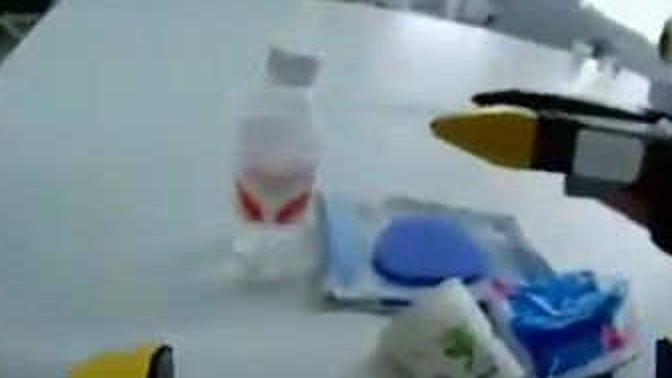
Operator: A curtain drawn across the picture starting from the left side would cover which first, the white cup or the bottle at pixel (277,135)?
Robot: The bottle.
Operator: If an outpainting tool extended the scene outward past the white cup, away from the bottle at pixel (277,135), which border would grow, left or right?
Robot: Right.
